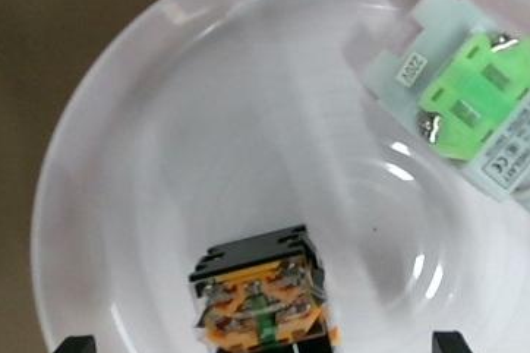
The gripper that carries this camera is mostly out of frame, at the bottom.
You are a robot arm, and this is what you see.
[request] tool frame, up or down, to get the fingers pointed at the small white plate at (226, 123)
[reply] up
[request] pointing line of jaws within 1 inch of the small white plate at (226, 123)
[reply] No
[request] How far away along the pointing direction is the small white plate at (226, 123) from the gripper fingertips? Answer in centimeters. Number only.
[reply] 1.6
